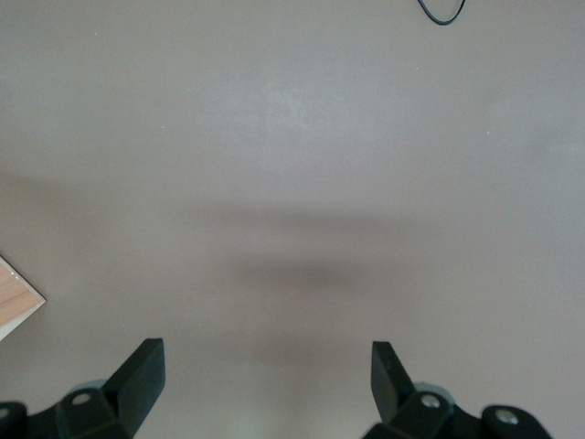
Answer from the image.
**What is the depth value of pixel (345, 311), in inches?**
Depth: 24.1 inches.

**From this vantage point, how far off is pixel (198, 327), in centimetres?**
61.3 centimetres from the camera.

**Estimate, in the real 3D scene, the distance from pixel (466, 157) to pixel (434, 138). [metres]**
I'd say 0.059 metres.

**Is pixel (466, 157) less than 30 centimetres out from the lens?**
no

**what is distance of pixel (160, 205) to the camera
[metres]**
Pixel (160, 205) sits about 0.569 metres away.

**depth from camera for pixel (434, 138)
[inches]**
Roughly 21.7 inches from the viewpoint.

